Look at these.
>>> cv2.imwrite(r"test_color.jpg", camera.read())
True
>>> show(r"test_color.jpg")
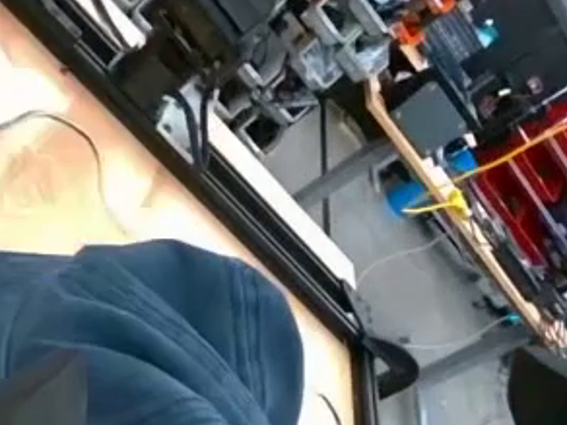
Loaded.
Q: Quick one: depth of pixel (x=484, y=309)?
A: 4.8 meters
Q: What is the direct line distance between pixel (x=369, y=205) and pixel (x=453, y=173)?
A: 1.7 meters
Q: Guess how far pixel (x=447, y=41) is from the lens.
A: 4.6 meters
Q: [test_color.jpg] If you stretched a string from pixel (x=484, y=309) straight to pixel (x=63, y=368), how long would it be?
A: 5.0 meters
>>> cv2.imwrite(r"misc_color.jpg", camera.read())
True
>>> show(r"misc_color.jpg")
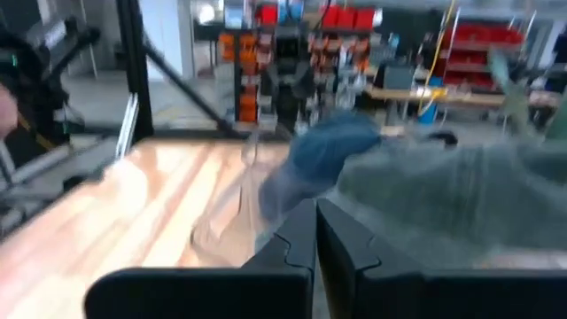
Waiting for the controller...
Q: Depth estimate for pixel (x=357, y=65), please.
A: 2.2 meters
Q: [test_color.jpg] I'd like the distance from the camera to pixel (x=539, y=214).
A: 4.8 meters
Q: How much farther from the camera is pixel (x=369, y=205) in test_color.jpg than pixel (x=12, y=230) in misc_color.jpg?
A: 3.8 meters
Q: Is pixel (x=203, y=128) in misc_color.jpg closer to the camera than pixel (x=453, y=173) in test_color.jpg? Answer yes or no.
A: yes
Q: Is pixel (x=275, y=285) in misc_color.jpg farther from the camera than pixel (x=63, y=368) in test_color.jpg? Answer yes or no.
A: no
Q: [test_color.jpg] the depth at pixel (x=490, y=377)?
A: 4.1 meters
